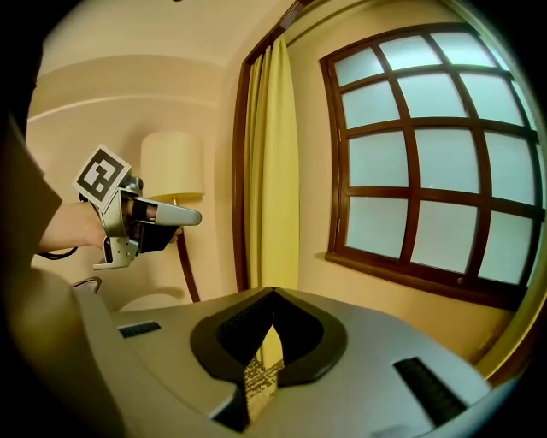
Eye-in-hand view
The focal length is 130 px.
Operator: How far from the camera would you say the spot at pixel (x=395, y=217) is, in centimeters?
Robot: I'd estimate 36.5 cm.
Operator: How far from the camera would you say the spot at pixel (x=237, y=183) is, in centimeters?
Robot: I'd estimate 64.1 cm.
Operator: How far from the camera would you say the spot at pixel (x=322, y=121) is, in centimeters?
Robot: I'd estimate 52.5 cm.
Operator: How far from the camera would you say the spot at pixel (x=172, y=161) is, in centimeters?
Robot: I'd estimate 58.2 cm.
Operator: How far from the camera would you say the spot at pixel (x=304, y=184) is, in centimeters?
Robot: I'd estimate 65.5 cm.
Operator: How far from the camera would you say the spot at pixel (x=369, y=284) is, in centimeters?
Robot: I'd estimate 42.7 cm.
